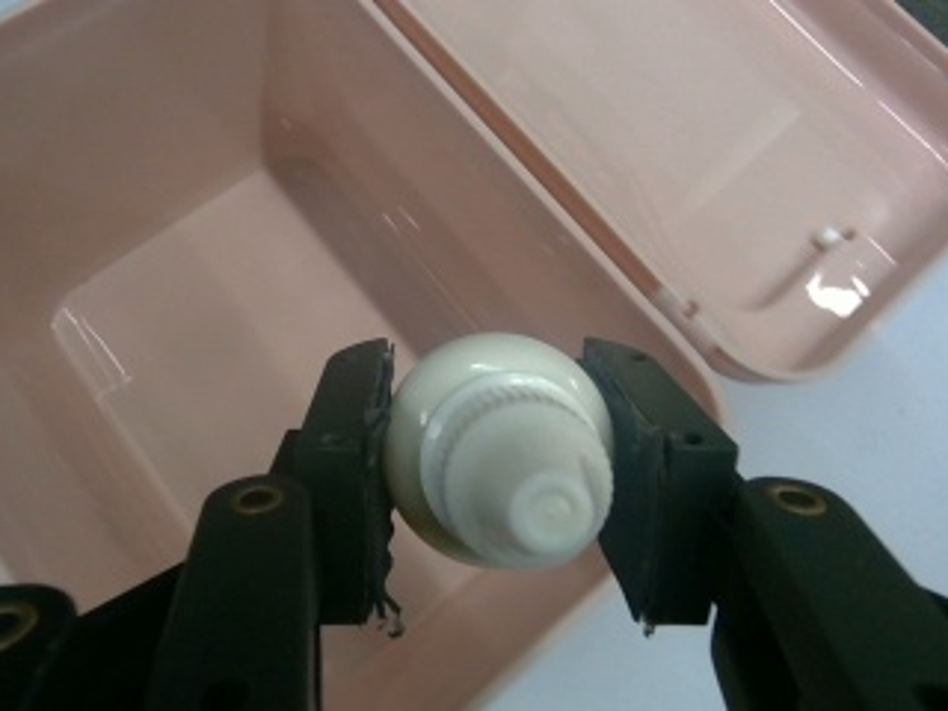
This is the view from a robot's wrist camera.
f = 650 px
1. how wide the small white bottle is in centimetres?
The span of the small white bottle from edge to edge is 2.8 cm.
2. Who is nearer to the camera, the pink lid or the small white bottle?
Comparing how far the pink lid and the small white bottle are from the camera, the nearer is the small white bottle.
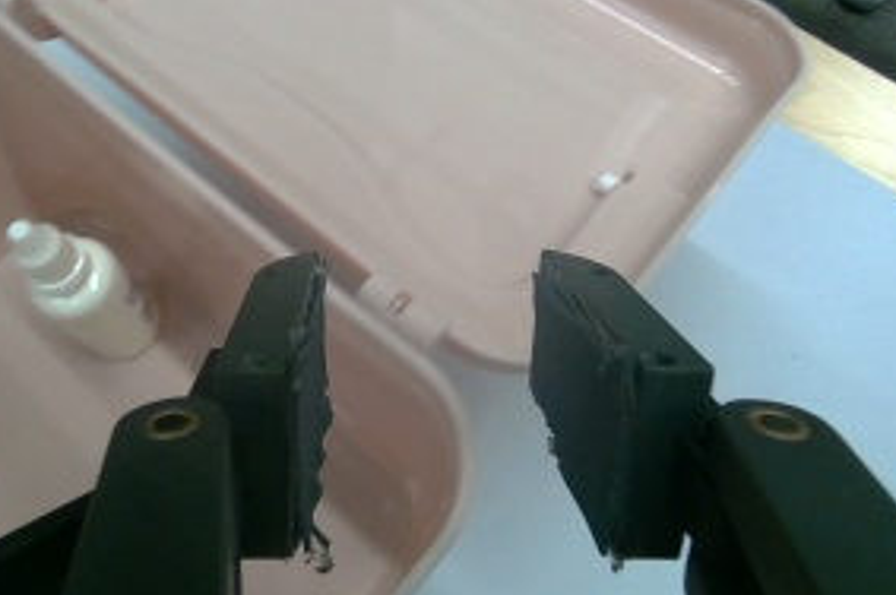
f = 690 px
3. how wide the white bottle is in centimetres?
The span of the white bottle from edge to edge is 2.8 cm.
